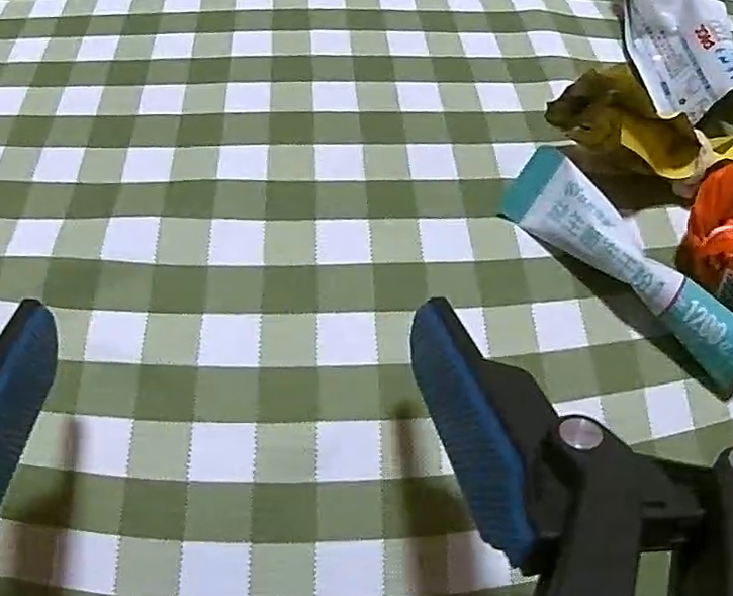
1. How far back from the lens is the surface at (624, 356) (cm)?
The depth is 16 cm.
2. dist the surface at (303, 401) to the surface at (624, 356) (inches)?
I get 3 in.
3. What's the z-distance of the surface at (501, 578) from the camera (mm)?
That's 132 mm.
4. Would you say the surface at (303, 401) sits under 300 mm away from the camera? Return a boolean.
True
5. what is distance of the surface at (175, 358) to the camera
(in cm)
Looks like 15 cm.
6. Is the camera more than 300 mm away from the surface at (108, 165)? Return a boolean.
False
